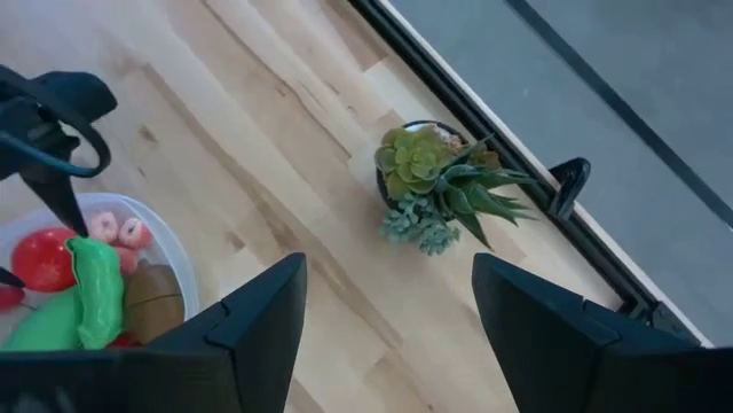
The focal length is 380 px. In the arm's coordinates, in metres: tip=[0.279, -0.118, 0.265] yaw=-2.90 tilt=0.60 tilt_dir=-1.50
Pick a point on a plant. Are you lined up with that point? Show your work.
Plant: pixel (441, 182)
Spot straight below the gripper: (343, 286)
Gap right in the picture: about 0.078 m
Gap up in the picture: about 0.086 m
Picture right, in the arm's axes = (cos(yaw), sin(yaw)) = (cos(-2.90), sin(-2.90)) = (-0.971, -0.239)
Picture up, in the arm's axes = (-sin(yaw), cos(yaw)) = (0.239, -0.971)
Move = gap right * picture right + gap up * picture up = 0.078 * (-0.971, -0.239) + 0.086 * (0.239, -0.971) = (-0.055, -0.102) m
Goal = tip + move = (0.279, -0.118) + (-0.055, -0.102) = (0.224, -0.220) m
Distance to move = sqrt((-0.055)^2 + (-0.102)^2) = 0.116 m
Lined up (within 0.02 m)? 0.116 >= 0.02, so no
